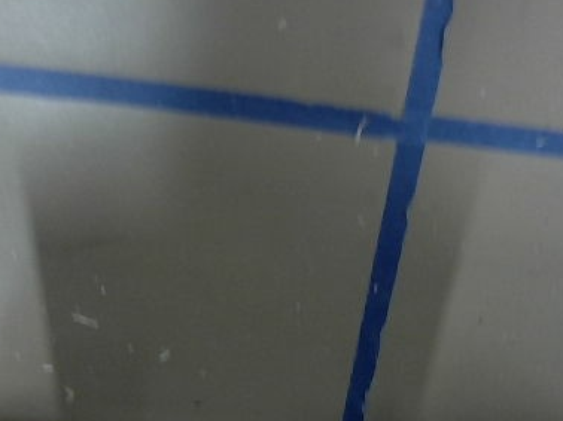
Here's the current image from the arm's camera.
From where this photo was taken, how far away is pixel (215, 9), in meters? Roughly 0.226 meters
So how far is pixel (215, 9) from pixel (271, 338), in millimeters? Roughly 133 millimeters
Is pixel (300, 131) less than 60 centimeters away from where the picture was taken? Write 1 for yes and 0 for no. 1
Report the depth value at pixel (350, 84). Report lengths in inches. Roughly 9.2 inches
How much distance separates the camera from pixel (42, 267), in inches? Roughly 11.0 inches
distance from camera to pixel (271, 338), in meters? Roughly 0.288 meters
